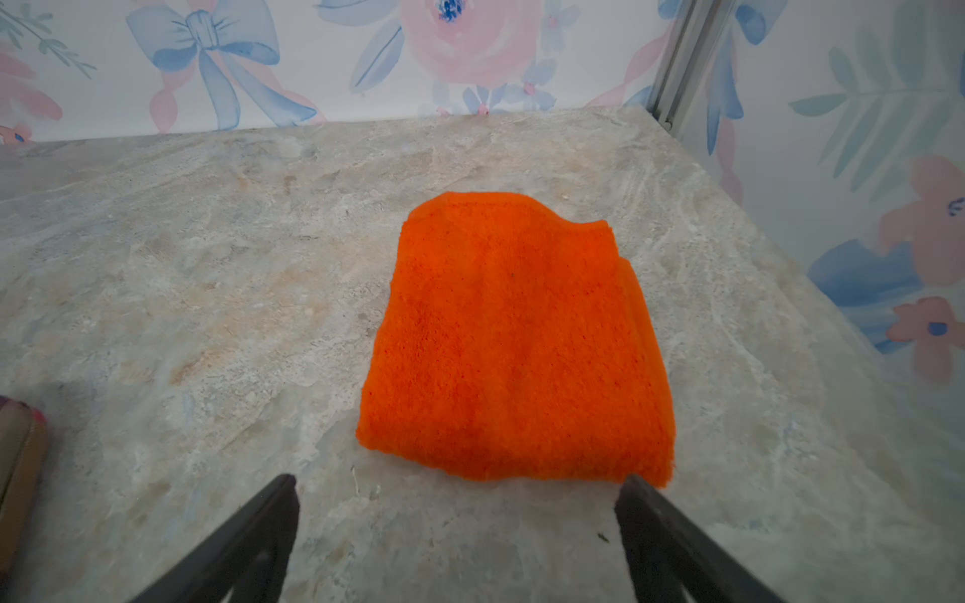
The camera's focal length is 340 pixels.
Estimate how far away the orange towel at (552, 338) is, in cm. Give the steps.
Physical span ≈ 13.7 cm
Edge pixels: (377, 332), (657, 342)
Apparent span = √((657 − 377)² + (342 − 332)²) = 280 px
Distance = focal length × physical span ÷ apparent span = 340 × 13.7 ÷ 280 = 16.6 cm
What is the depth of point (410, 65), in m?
0.38
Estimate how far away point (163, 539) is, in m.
0.14
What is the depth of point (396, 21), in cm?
35.5
